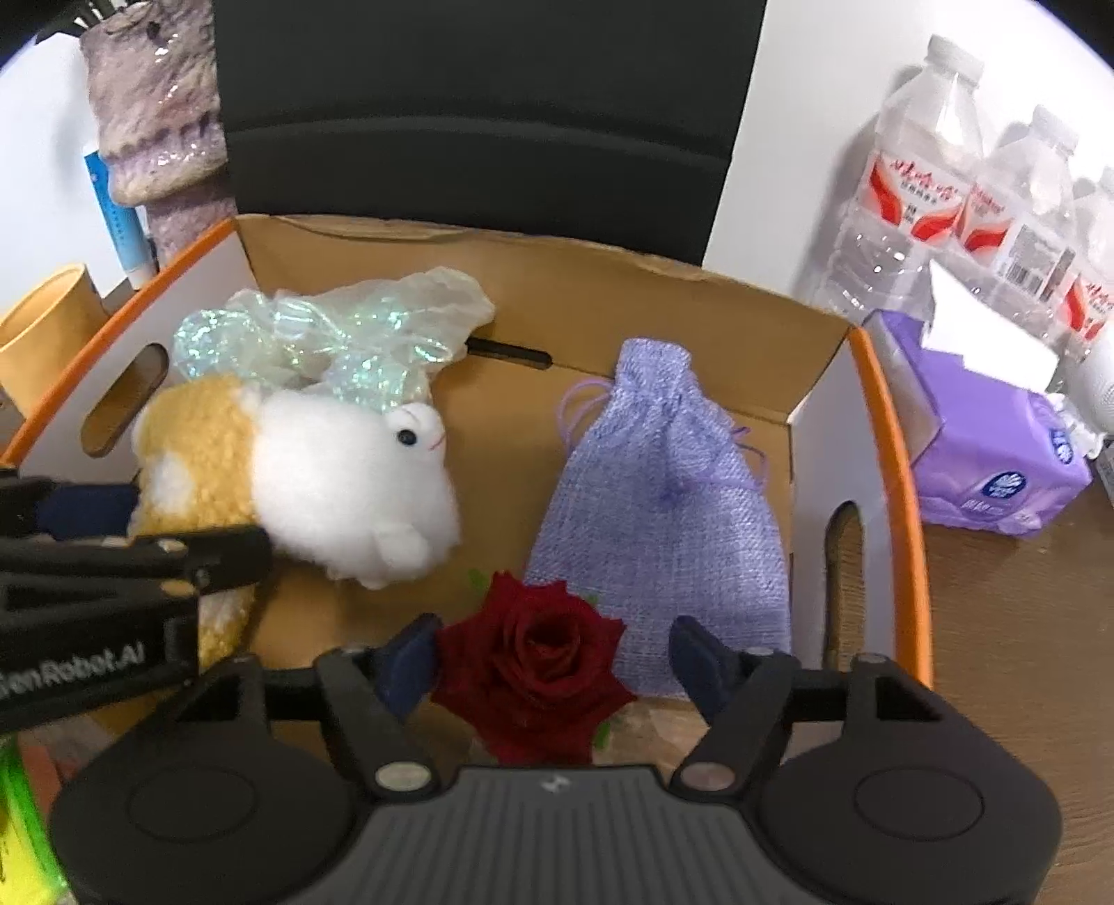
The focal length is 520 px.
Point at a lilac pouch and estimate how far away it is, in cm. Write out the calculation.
Pixel: (659, 523)
Endpoints: (526, 574), (752, 475)
Size in pixels = sqrt((752 - 526)^2 + (574 - 475)^2) = 247 px
Real size ≈ 9.1 cm
Distance = focal length * real size / size in pixels = 520 * 9.1 / 247 = 19.2 cm
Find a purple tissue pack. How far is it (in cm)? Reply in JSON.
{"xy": [995, 463], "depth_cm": 17.7}
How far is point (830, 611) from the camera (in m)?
0.16
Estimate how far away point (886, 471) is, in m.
0.15
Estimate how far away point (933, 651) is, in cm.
18.3
